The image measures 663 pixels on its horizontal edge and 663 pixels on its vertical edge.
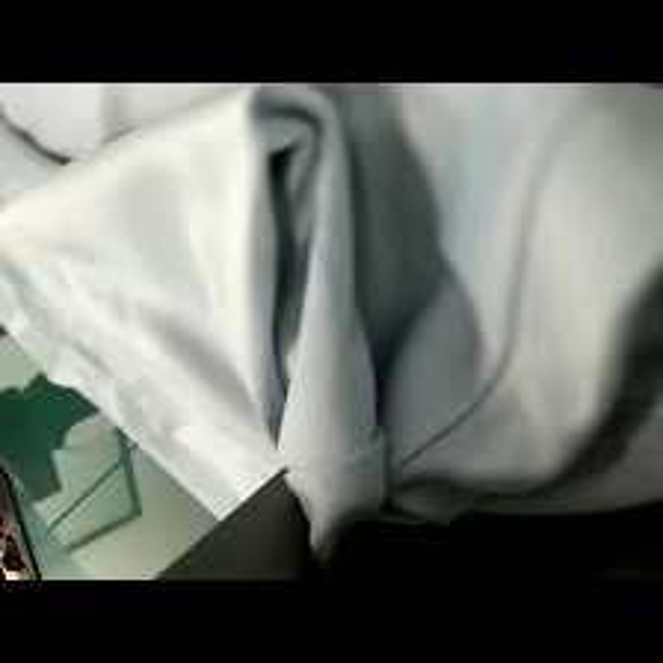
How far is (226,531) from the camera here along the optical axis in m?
0.121
